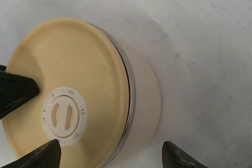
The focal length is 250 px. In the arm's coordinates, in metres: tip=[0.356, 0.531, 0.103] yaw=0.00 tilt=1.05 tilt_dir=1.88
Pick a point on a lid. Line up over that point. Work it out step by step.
Lid: pixel (82, 71)
Where the gripper would land: (113, 146)
Offset right in the picture ≈ -0.024 m
Offset up in the picture ≈ 0.049 m
Picture right, in the arm's axes = (cos(yaw), sin(yaw)) = (cos(0.00), sin(0.00)) = (1.000, 0.000)
Picture up, in the arm's axes = (-sin(yaw), cos(yaw)) = (0.000, 1.000)
Move = offset right × picture right + offset up × picture up = -0.024 × (1.000, 0.000) + 0.049 × (0.000, 1.000) = (-0.024, 0.049) m
Target = tip + move = (0.356, 0.531) + (-0.024, 0.049) = (0.332, 0.580) m
Length of the move = √((-0.024)² + 0.049²) = 0.055 m
Already lined up (within 0.02 m)? 0.055 ≥ 0.02, so no
